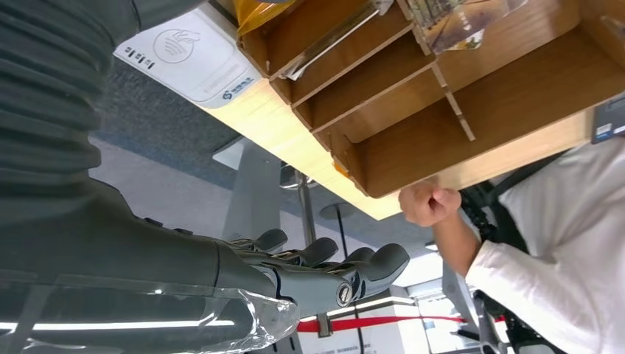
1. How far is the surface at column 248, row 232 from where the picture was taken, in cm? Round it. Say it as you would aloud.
one hundred thirty-five centimetres
